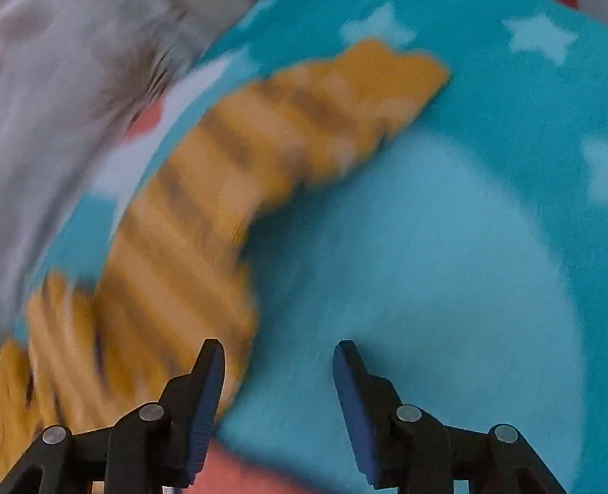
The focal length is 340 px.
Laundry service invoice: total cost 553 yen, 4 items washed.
how far away is the point at pixel column 229, row 190 from the camera in this shot
I need it in cm. Return JSON.
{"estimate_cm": 16.0}
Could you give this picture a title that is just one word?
Stripes
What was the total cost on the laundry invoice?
553 yen
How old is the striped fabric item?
Can't tell from the photo
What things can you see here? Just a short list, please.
Striped yellow cloth, teal star-patterned fabric, greyish fabric, black gripper fingers
